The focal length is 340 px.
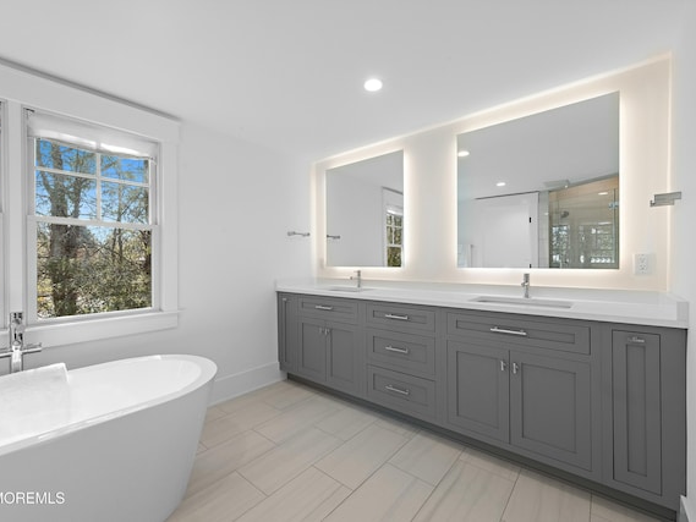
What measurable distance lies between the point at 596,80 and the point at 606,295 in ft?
4.29

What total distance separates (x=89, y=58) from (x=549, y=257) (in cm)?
300

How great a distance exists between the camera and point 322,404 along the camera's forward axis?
2.78 m

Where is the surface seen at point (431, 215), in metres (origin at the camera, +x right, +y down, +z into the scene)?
(0.69, -0.38, 2.87)

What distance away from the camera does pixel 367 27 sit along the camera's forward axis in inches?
62.4

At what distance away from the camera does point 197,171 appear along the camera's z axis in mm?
2707

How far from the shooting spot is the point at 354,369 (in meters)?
2.70

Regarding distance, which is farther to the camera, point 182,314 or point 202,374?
point 182,314

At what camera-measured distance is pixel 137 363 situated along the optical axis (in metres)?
2.01

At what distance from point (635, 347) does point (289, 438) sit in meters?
1.99

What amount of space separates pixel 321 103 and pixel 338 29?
0.76 metres

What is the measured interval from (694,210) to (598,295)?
2.83ft

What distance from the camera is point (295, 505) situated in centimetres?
163

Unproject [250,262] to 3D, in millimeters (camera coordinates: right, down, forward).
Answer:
(-918, 13, 3087)

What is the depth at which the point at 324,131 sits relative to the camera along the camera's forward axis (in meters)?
2.87

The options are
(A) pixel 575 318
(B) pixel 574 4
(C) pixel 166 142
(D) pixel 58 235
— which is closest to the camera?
(B) pixel 574 4

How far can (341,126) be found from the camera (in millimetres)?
2764

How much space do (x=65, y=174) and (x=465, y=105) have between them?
273cm

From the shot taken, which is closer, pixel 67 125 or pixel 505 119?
pixel 67 125

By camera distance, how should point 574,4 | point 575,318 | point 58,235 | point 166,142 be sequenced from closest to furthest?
point 574,4
point 575,318
point 58,235
point 166,142

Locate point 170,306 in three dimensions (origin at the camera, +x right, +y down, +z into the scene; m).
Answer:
(-1.37, 0.35, 2.52)

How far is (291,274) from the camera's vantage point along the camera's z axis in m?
3.49

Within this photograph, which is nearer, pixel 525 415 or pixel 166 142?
pixel 525 415
